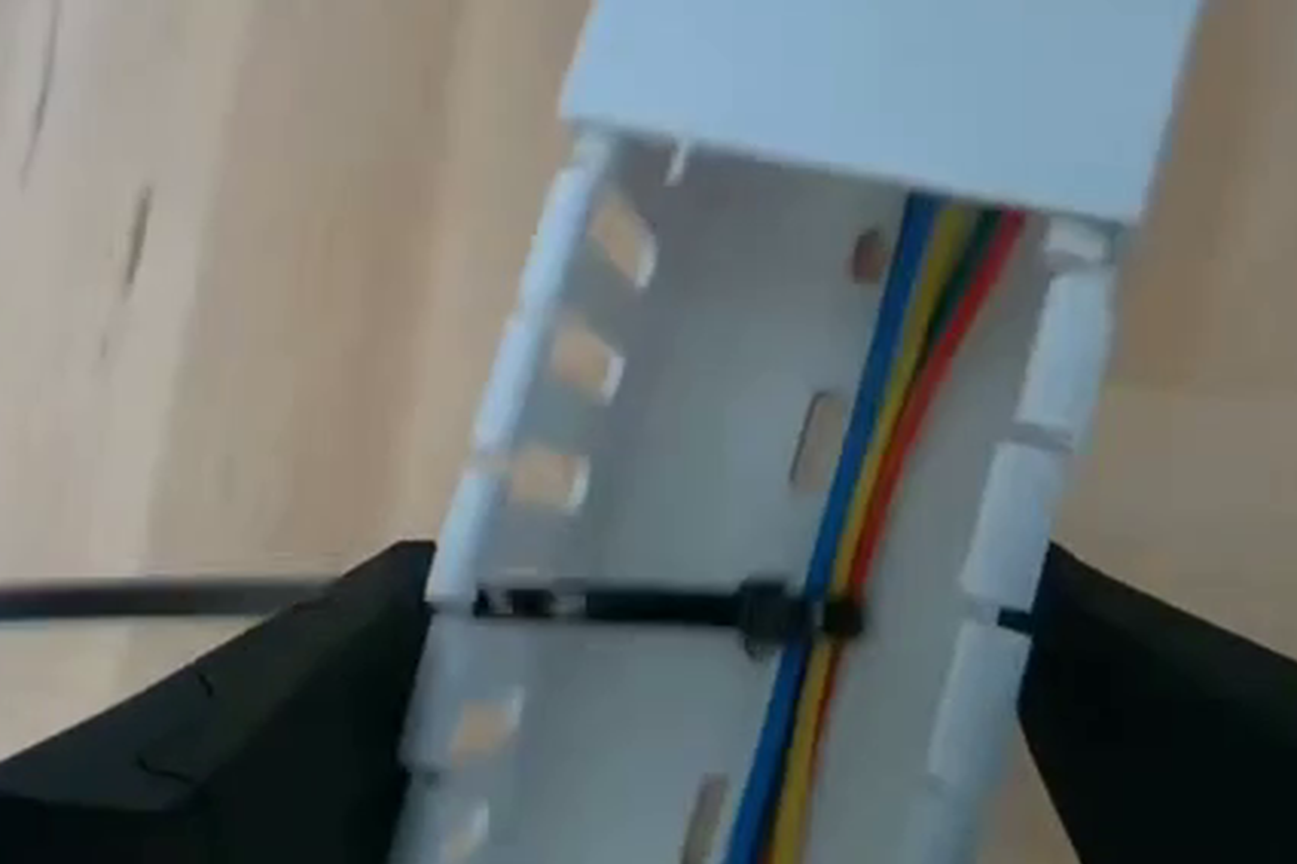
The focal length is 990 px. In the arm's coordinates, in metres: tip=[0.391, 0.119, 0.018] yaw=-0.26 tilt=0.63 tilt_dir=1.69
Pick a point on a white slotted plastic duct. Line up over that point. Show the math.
White slotted plastic duct: pixel (666, 480)
Where the gripper would land: (741, 603)
Gap right in the image ≈ -0.008 m
Gap up in the image ≈ 0.014 m
Image right, in the arm's axes = (cos(yaw), sin(yaw)) = (cos(-0.26), sin(-0.26)) = (0.966, -0.257)
Image up, in the arm's axes = (-sin(yaw), cos(yaw)) = (0.257, 0.966)
Move = gap right · image right + gap up · image up = -0.008 · (0.966, -0.257) + 0.014 · (0.257, 0.966) = (-0.004, 0.016) m
Target = tip + move = (0.391, 0.119) + (-0.004, 0.016) = (0.387, 0.135) m
Distance to move = √((-0.004)² + 0.016²) = 0.016 m
Lined up before the move (within 0.02 m)? 0.016 < 0.02, so yes
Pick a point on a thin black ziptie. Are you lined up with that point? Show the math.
Thin black ziptie: pixel (572, 606)
Where the gripper would land: (741, 603)
Gap right in the image ≈ -0.017 m
Gap up in the image ≈ -0.001 m
Image right, in the arm's axes = (cos(yaw), sin(yaw)) = (cos(-0.26), sin(-0.26)) = (0.966, -0.257)
Image up, in the arm's axes = (-sin(yaw), cos(yaw)) = (0.257, 0.966)
Move = gap right · image right + gap up · image up = -0.017 · (0.966, -0.257) + (-0.001) · (0.257, 0.966) = (-0.017, 0.003) m
Target = tip + move = (0.391, 0.119) + (-0.017, 0.003) = (0.374, 0.122) m
Distance to move = √((-0.017)² + 0.003²) = 0.017 m
Lined up (within 0.02 m)? 0.017 < 0.02, so yes
